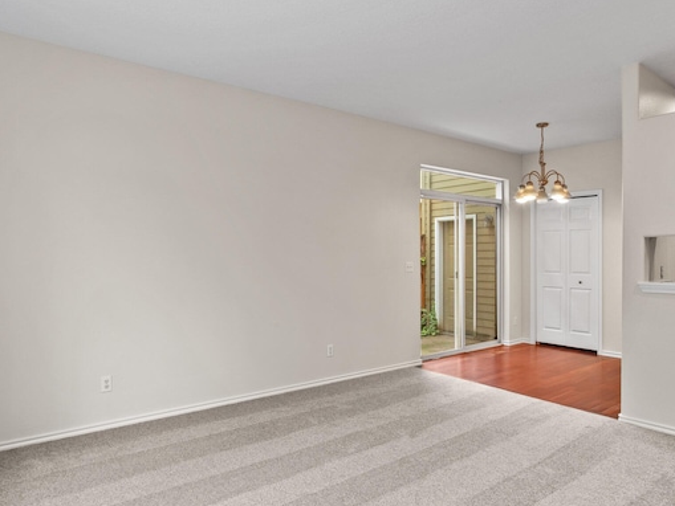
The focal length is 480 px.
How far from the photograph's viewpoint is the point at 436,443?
3263 mm

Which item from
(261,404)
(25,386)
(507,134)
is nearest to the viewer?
(25,386)

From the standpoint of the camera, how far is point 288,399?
4340mm

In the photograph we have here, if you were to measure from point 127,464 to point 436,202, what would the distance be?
466 cm

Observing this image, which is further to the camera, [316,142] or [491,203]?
[491,203]

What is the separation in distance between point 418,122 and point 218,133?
2309 mm

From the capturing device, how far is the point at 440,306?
6435 millimetres

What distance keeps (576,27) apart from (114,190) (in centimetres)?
345

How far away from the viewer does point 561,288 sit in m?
6.56

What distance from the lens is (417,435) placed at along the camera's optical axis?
3.42 meters

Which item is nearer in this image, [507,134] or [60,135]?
[60,135]

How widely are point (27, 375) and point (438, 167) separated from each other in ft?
15.2

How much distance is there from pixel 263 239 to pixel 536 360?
12.2 feet

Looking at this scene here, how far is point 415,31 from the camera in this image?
3.17 meters

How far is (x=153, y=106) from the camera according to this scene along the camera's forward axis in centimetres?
388

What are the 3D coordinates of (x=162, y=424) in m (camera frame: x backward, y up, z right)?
(-3.75, -1.33, -1.35)

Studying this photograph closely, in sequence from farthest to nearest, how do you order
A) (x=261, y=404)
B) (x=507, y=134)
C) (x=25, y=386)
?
(x=507, y=134), (x=261, y=404), (x=25, y=386)

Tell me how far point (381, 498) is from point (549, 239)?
17.2ft

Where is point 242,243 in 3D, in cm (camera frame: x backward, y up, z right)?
(-430, 9, -85)

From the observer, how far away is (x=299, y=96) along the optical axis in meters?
4.53

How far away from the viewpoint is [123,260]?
3.74 meters

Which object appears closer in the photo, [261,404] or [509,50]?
[509,50]

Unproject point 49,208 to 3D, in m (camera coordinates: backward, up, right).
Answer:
(-3.45, 0.31, -2.02)
